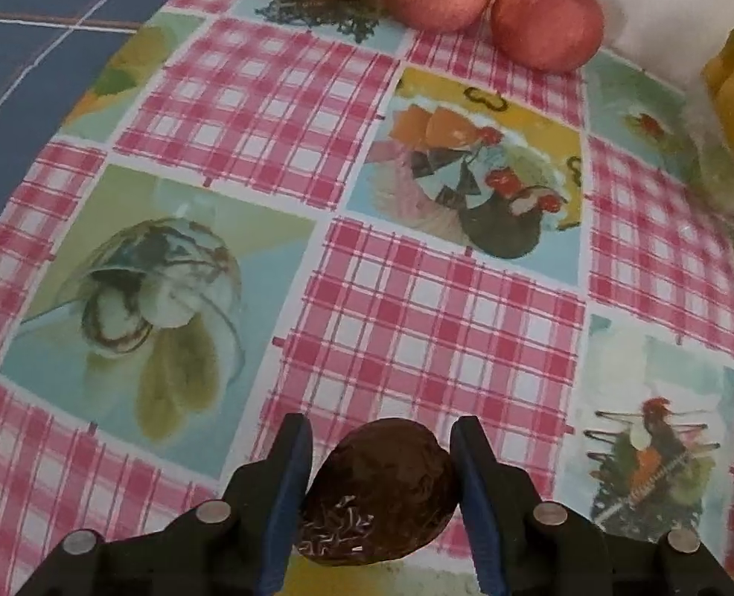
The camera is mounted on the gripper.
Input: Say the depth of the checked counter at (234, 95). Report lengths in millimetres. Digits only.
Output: 220
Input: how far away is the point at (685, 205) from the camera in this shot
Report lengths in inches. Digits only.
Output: 9.6
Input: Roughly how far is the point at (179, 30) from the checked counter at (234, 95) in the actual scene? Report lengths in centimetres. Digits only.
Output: 8.2
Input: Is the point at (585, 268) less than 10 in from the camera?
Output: yes
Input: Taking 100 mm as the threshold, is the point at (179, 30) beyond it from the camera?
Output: yes
